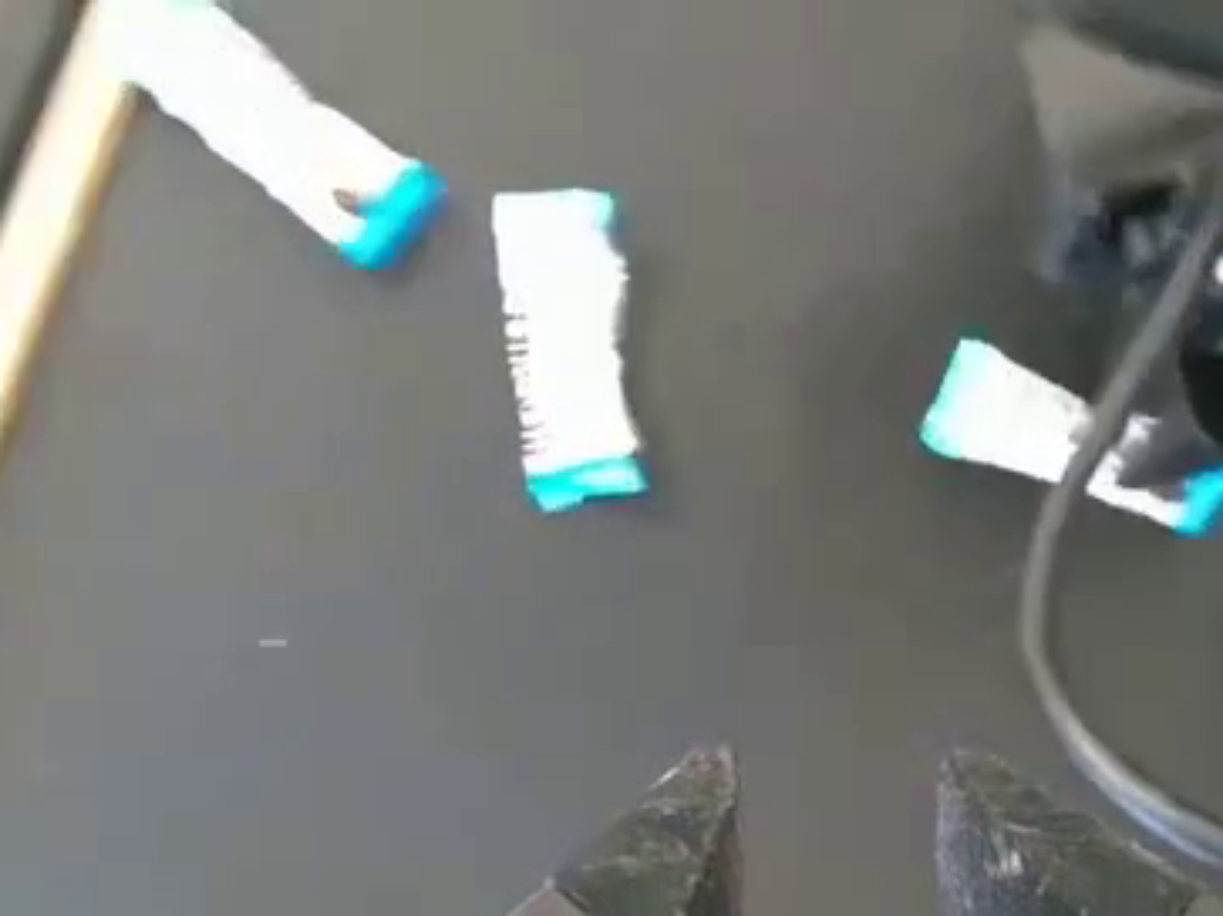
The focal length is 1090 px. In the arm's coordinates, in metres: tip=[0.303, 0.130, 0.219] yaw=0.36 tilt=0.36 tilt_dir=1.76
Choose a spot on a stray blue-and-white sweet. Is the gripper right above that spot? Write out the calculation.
Stray blue-and-white sweet: at (358, 190)
Going straight down, the gripper lands at: (740, 685)
Error right in the image ≈ -0.111 m
Error up in the image ≈ 0.143 m
Image right, in the arm's axes = (cos(yaw), sin(yaw)) = (cos(0.36), sin(0.36)) = (0.936, 0.352)
Image up, in the arm's axes = (-sin(yaw), cos(yaw)) = (-0.352, 0.936)
Move = error right × image right + error up × image up = -0.111 × (0.936, 0.352) + 0.143 × (-0.352, 0.936) = (-0.154, 0.095) m
Target = tip + move = (0.303, 0.130) + (-0.154, 0.095) = (0.149, 0.225) m
Length of the move = √((-0.154)² + 0.095²) = 0.181 m
Lined up (within 0.02 m)? 0.181 ≥ 0.02, so no
